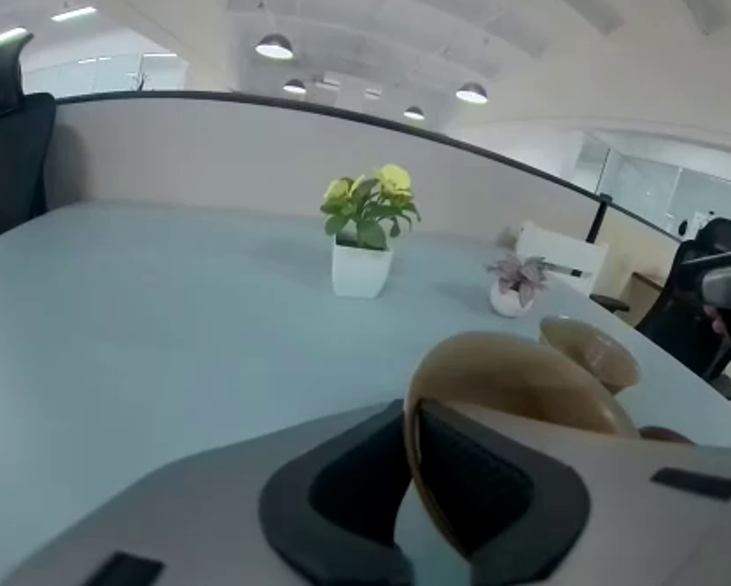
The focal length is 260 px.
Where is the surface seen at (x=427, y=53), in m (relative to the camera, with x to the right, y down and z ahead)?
(0.944, -4.224, 3.475)

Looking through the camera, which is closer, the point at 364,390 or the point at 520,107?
the point at 364,390

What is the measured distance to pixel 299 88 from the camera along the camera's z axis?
4.51 metres

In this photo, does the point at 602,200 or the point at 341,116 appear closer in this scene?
the point at 341,116

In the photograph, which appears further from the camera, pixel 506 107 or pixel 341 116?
pixel 506 107

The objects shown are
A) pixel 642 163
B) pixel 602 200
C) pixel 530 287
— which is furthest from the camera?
pixel 642 163

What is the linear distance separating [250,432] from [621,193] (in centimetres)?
528.1

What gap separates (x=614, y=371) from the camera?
200 millimetres

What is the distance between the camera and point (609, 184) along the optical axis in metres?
3.01

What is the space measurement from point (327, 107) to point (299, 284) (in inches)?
17.08

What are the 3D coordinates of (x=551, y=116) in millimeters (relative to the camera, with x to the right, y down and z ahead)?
(2771, -2690, 2859)

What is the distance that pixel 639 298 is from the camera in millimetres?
944

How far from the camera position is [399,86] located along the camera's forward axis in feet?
15.37

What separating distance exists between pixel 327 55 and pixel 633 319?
20.545 feet

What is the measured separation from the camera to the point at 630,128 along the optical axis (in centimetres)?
181.8

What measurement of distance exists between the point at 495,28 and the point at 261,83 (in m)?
4.50

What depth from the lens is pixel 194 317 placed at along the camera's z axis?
243 mm

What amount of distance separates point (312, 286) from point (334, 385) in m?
0.16

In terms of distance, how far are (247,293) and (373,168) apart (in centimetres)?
43.4

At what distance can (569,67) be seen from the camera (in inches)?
90.61

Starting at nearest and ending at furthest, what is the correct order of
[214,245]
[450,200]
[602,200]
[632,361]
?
[632,361], [214,245], [450,200], [602,200]

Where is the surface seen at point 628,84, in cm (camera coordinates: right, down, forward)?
(311.2, -250.7, 162.8)

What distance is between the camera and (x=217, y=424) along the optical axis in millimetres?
159
